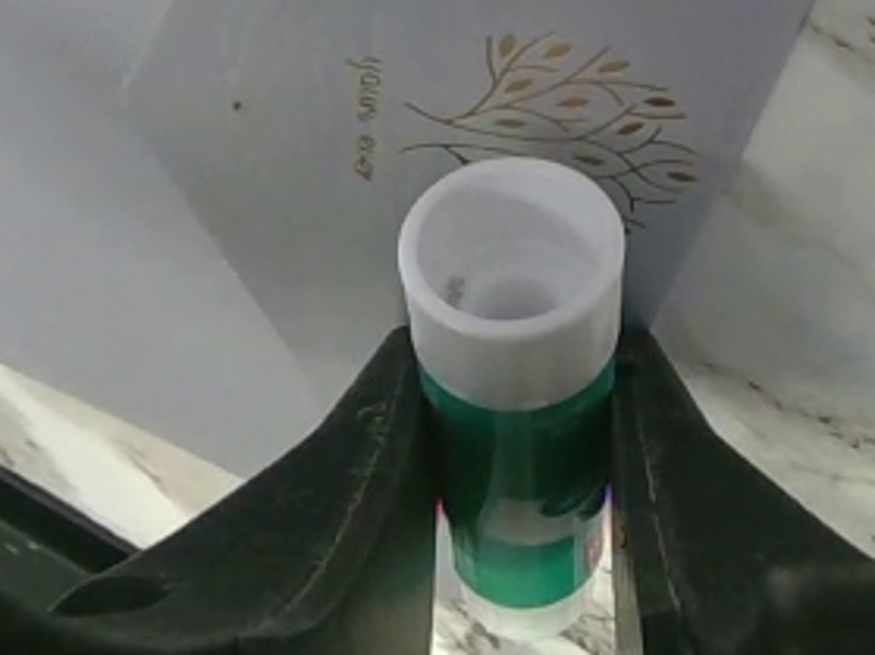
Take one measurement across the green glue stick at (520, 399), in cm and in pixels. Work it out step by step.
True size: about 1.7 cm
Edges: (428, 399), (606, 399)
Size in pixels = 606 - 428 = 178 px
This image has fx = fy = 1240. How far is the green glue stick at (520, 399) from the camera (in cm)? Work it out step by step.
Depth = focal length * true size / size in pixels = 1240 * 1.7 / 178 = 11.8 cm
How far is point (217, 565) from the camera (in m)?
0.080
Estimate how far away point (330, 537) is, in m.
0.086
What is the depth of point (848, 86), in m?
0.113
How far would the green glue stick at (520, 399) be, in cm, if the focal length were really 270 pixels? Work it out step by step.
Depth = focal length * true size / size in pixels = 270 * 1.7 / 178 = 2.6 cm
